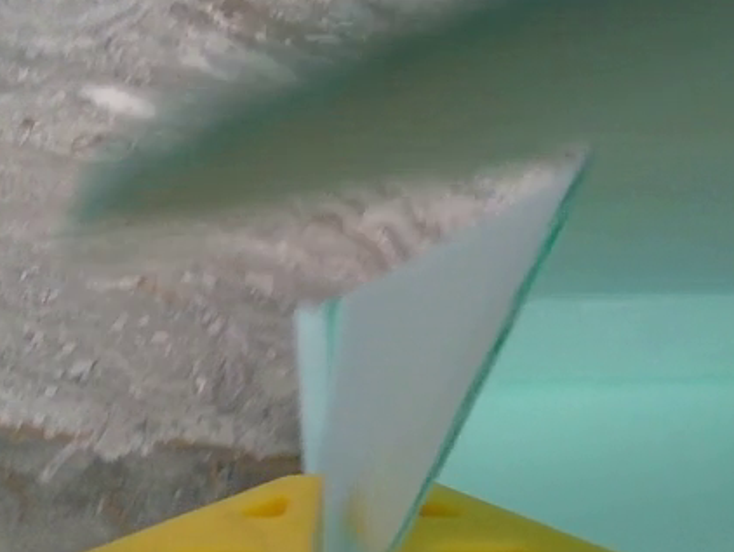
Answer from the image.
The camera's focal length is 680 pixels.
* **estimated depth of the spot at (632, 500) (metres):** 0.181
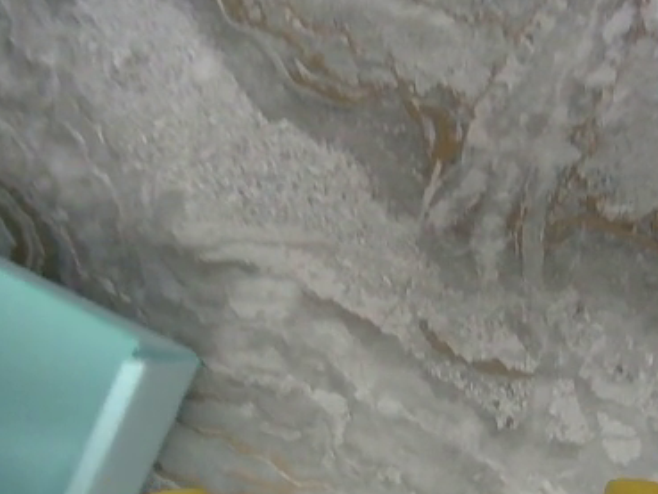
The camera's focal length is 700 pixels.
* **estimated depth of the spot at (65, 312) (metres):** 0.248
